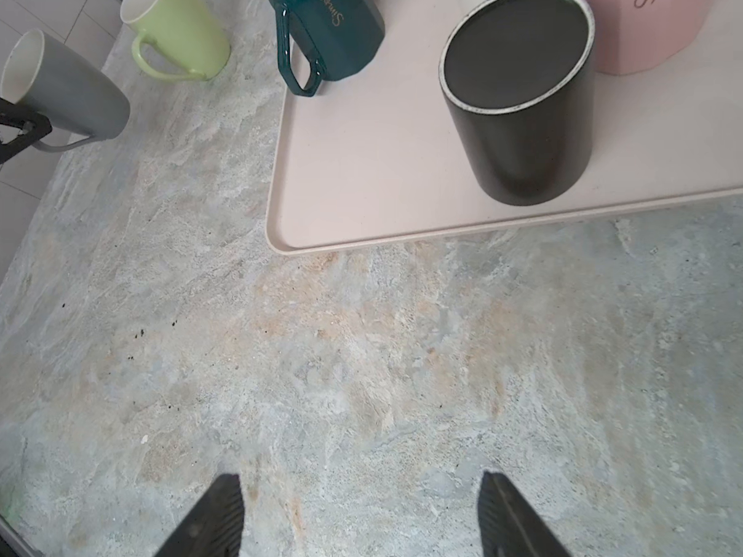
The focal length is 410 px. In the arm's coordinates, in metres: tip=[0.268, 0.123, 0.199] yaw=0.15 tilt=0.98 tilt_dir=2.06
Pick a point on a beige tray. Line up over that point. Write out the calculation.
Beige tray: at (721, 123)
Where the gripper would land: (502, 476)
Error right in the image ~ 0.158 m
Error up in the image ~ 0.189 m
Image right, in the arm's axes = (cos(yaw), sin(yaw)) = (cos(0.15), sin(0.15)) = (0.989, 0.149)
Image up, in the arm's axes = (-sin(yaw), cos(yaw)) = (-0.149, 0.989)
Move = error right * image right + error up * image up = 0.158 * (0.989, 0.149) + 0.189 * (-0.149, 0.989) = (0.128, 0.210) m
Goal = tip + move = (0.268, 0.123) + (0.128, 0.210) = (0.396, 0.333) m
Distance to move = sqrt(0.128**2 + 0.210**2) = 0.246 m
Lined up already (within 0.02 m)? 0.246 >= 0.02, so no
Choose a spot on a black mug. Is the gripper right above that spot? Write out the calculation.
Black mug: at (516, 59)
Where the gripper would land: (502, 476)
Error right in the image ~ 0.050 m
Error up in the image ~ 0.194 m
Image right, in the arm's axes = (cos(yaw), sin(yaw)) = (cos(0.15), sin(0.15)) = (0.989, 0.149)
Image up, in the arm's axes = (-sin(yaw), cos(yaw)) = (-0.149, 0.989)
Move = error right * image right + error up * image up = 0.050 * (0.989, 0.149) + 0.194 * (-0.149, 0.989) = (0.021, 0.199) m
Goal = tip + move = (0.268, 0.123) + (0.021, 0.199) = (0.289, 0.322) m
Distance to move = sqrt(0.021**2 + 0.199**2) = 0.200 m
Lined up (within 0.02 m)? 0.200 >= 0.02, so no
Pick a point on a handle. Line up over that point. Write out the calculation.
Handle: at (307, 90)
Where the gripper would land: (502, 476)
Error right in the image ~ -0.148 m
Error up in the image ~ 0.329 m
Image right, in the arm's axes = (cos(yaw), sin(yaw)) = (cos(0.15), sin(0.15)) = (0.989, 0.149)
Image up, in the arm's axes = (-sin(yaw), cos(yaw)) = (-0.149, 0.989)
Move = error right * image right + error up * image up = -0.148 * (0.989, 0.149) + 0.329 * (-0.149, 0.989) = (-0.195, 0.303) m
Goal = tip + move = (0.268, 0.123) + (-0.195, 0.303) = (0.073, 0.426) m
Distance to move = sqrt((-0.195)**2 + 0.303**2) = 0.360 m
Lined up already (within 0.02 m)? 0.360 >= 0.02, so no
